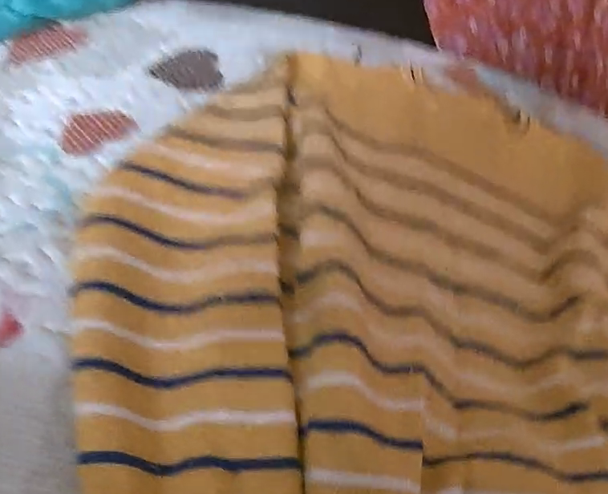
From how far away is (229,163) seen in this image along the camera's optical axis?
29.3 centimetres

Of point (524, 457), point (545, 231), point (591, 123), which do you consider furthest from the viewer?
point (591, 123)

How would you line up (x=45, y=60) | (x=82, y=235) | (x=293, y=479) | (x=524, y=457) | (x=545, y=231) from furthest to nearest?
(x=45, y=60) → (x=545, y=231) → (x=82, y=235) → (x=524, y=457) → (x=293, y=479)

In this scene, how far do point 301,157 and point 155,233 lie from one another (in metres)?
0.101

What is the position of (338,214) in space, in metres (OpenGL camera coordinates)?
(0.019, 0.018, -0.264)

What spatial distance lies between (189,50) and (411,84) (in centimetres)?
20.7

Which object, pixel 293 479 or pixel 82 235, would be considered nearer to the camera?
pixel 293 479

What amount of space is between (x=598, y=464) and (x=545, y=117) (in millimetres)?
453

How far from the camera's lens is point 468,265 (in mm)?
297

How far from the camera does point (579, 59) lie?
557 millimetres

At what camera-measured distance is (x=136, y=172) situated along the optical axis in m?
0.264

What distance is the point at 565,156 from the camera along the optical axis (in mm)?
432

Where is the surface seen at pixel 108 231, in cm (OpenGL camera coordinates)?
(-9.6, 1.1, -23.3)

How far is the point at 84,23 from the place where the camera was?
0.457m

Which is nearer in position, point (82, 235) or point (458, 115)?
point (82, 235)

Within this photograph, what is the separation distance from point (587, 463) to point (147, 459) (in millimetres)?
200

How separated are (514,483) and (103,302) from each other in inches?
7.80

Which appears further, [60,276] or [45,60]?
[45,60]

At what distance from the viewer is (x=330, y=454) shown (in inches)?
6.73

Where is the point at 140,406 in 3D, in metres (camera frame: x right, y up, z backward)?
(-0.065, -0.061, -0.180)

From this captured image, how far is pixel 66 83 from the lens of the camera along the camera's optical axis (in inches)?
14.94

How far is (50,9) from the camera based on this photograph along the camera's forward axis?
416 mm

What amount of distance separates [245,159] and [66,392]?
6.70 inches
